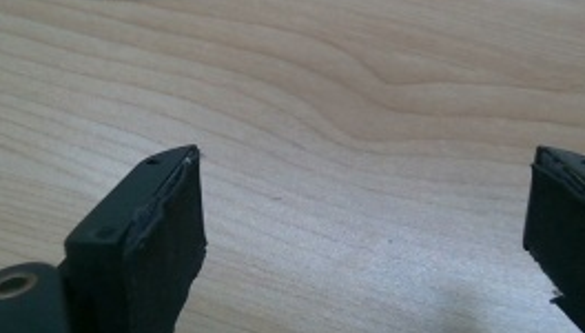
farther from lens, the point at [98, 287] or the point at [524, 323]	point at [524, 323]
less depth (the point at [309, 140] vs the point at [103, 245])	point at [103, 245]
lens-to-point at [16, 192] distance (mm)	164
the point at [38, 212] camera range (mm)	160
camera range to the point at [142, 247] (mm)	71
the point at [309, 140] → the point at [142, 247] length (mm)	95
